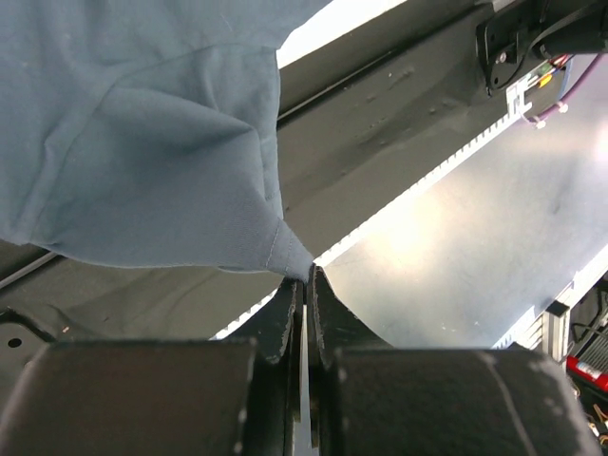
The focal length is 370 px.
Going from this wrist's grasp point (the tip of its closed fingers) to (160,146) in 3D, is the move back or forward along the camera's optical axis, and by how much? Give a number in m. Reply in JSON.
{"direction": "forward", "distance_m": 0.065}

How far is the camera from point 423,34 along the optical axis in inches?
12.04

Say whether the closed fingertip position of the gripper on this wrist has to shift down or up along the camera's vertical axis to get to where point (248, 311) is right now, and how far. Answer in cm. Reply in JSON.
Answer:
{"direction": "down", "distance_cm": 4.7}

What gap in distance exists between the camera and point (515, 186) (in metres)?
0.455

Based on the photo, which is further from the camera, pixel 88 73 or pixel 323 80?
pixel 323 80

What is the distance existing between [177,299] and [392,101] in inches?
9.09

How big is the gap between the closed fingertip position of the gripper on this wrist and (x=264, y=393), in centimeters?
10.6

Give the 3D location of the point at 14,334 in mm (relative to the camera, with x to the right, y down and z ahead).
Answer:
(-170, 61, 212)

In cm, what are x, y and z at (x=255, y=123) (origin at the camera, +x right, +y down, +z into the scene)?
(-3.5, -6.9, 24.0)

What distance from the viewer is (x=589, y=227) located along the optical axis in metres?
0.620

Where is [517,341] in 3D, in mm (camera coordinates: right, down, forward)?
(347, 187, 615)

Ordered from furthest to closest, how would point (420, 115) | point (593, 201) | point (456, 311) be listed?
point (593, 201)
point (456, 311)
point (420, 115)

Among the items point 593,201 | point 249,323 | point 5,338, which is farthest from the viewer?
point 593,201

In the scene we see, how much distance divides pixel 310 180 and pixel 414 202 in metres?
0.127

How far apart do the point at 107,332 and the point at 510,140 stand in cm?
43.3

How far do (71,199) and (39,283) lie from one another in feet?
0.181

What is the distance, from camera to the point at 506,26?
33.9 cm

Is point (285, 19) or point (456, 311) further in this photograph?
point (456, 311)

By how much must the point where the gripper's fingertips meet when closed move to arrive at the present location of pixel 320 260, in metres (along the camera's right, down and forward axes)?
(0.011, 0.008, 0.175)

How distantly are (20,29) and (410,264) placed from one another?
13.94 inches

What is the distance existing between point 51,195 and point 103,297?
73mm

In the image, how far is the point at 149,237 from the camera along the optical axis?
209mm

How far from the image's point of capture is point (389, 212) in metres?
0.350

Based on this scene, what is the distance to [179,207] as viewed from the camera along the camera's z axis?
205mm

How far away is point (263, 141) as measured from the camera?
0.247 metres

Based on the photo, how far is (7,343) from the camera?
211 mm

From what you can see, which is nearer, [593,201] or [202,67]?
[202,67]
